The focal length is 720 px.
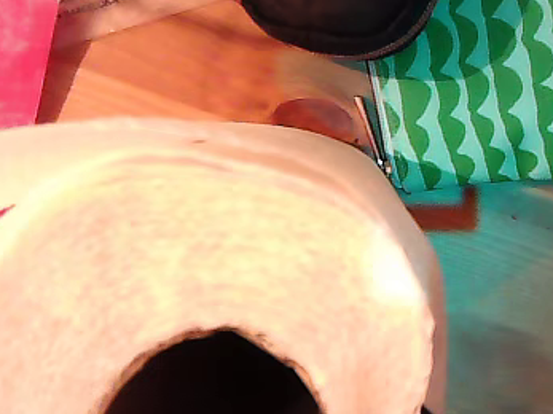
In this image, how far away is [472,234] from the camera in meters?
0.317

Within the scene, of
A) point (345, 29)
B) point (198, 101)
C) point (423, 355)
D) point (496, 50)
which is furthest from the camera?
point (198, 101)

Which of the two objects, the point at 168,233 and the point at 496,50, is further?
the point at 496,50

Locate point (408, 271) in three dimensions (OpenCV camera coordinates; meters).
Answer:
(0.020, 0.010, 0.107)

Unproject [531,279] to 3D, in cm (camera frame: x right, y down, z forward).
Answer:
(11.5, 3.3, 31.6)

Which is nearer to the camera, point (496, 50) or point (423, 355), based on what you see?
point (423, 355)

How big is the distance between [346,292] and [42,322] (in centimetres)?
4.6

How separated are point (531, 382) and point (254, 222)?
25.6 centimetres

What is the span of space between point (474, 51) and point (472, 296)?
10.7cm

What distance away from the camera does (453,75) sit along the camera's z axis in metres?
0.297

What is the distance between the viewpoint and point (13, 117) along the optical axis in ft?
1.082

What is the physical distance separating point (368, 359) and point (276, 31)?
19.0 centimetres

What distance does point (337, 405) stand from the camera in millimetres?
109

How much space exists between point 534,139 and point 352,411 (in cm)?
21.3

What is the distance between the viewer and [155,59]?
1.065 ft

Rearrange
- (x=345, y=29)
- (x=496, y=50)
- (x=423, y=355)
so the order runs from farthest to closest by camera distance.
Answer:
(x=496, y=50)
(x=345, y=29)
(x=423, y=355)

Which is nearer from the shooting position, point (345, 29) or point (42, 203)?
point (42, 203)

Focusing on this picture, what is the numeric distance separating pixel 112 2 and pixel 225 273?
9.57 inches

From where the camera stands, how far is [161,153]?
10.9 cm

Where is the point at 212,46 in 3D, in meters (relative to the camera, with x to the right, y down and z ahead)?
(-0.027, -0.069, 0.322)

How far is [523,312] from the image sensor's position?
12.50 inches

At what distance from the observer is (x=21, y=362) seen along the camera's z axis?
0.371 ft

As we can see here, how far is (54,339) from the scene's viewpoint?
113 millimetres
